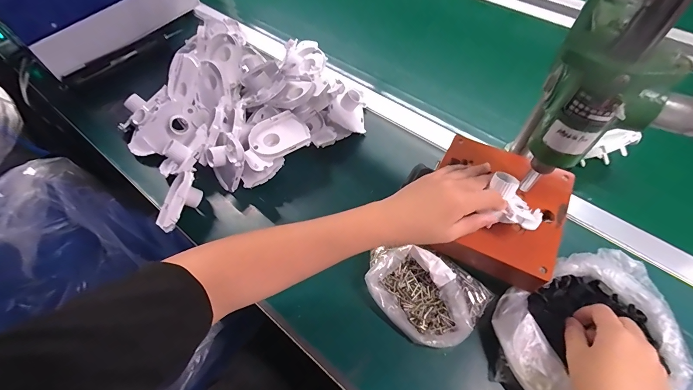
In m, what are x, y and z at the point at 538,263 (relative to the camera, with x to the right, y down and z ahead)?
(0.200, 0.071, 0.343)

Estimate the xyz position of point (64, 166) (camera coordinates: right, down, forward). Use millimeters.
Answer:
(-607, -62, 707)

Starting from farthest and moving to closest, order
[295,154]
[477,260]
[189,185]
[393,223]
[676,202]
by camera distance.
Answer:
[676,202] > [295,154] > [189,185] > [477,260] > [393,223]

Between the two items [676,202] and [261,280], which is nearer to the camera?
[261,280]

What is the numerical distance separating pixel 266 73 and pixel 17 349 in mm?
423

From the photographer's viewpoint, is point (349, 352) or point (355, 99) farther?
point (355, 99)

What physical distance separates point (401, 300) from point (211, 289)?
21.3cm

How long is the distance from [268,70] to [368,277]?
34.2cm

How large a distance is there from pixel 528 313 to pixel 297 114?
0.40 m

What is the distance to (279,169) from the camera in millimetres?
491

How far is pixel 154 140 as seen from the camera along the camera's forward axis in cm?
50.9

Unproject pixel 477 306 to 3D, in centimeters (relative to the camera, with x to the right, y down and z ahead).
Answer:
(15.0, 12.8, 37.7)

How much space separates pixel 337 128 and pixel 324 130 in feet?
0.07

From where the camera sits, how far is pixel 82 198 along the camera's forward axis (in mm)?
655

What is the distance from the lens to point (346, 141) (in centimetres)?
52.2

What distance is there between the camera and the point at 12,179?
2.156 ft

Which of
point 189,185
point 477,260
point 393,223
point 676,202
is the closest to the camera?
point 393,223

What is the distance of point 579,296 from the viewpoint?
0.36 meters

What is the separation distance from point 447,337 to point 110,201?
65.9 cm

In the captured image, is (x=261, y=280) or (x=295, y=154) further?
(x=295, y=154)

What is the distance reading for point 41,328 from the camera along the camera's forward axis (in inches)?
8.15

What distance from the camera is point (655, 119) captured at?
24.9cm

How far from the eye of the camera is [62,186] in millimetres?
674
